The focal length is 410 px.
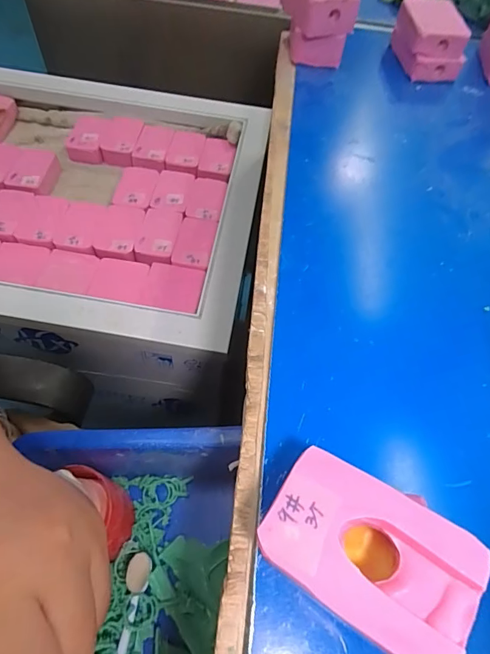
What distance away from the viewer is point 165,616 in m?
0.277

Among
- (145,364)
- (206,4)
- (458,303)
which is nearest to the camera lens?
(458,303)

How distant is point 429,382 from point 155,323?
26.3cm

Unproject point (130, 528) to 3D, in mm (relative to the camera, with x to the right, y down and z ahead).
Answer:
(-86, 149, 307)

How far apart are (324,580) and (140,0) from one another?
786 millimetres

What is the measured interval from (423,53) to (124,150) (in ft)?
1.222

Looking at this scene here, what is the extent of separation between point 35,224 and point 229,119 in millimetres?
302

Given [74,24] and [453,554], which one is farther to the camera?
[74,24]

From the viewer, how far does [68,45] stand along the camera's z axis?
0.693 meters

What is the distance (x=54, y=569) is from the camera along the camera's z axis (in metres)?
0.136

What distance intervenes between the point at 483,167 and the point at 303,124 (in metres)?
0.143

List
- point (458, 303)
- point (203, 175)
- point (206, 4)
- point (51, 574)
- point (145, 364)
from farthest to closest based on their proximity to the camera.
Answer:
point (206, 4)
point (203, 175)
point (145, 364)
point (458, 303)
point (51, 574)

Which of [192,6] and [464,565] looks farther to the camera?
[192,6]

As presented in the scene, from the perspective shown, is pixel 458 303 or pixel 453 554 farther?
pixel 458 303

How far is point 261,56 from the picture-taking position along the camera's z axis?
686 mm

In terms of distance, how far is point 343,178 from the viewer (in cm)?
29.1

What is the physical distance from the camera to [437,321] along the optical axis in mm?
245

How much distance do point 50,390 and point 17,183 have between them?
0.283 meters

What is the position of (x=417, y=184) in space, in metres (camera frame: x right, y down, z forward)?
(0.124, -0.104, 0.302)

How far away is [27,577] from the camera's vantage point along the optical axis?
0.421 feet

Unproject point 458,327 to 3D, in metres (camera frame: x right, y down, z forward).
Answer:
(0.124, -0.001, 0.245)

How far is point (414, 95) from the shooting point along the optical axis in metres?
0.370

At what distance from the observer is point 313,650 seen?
162mm
